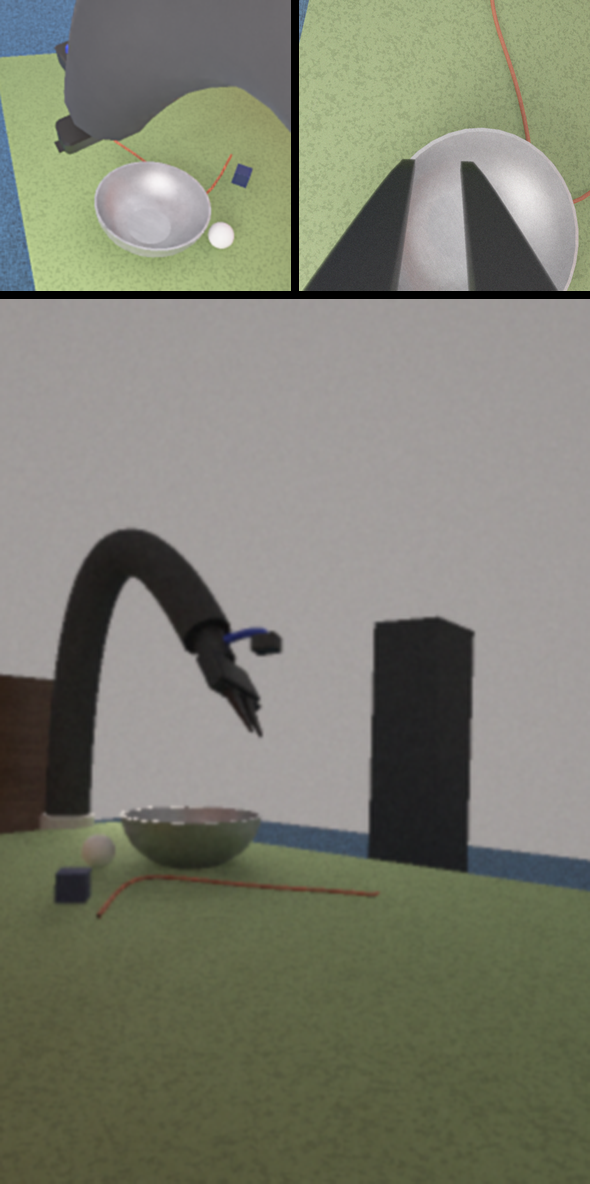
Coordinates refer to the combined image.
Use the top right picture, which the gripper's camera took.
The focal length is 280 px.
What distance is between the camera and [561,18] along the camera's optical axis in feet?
1.175

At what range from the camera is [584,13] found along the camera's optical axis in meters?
0.370

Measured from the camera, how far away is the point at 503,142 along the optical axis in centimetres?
25.9

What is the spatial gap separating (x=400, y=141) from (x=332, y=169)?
0.071 m

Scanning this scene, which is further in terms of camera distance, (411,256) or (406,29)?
(406,29)

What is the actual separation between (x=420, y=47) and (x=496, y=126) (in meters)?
0.122

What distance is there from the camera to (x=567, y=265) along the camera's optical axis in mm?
251

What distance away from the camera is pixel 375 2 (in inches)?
11.42

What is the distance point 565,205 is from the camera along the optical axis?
0.259 metres

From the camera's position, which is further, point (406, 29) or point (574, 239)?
point (406, 29)

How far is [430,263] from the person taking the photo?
10.53 inches

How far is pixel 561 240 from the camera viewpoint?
0.866 ft

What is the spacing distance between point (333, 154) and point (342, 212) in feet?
0.183

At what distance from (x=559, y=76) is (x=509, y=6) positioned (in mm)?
104

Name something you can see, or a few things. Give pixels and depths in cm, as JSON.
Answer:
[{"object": "bowl", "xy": [516, 187], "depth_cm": 28.9}]

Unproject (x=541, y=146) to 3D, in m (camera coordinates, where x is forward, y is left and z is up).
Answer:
(0.327, -0.112, -0.002)

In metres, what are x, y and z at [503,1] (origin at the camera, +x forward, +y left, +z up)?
(0.336, -0.070, 0.173)
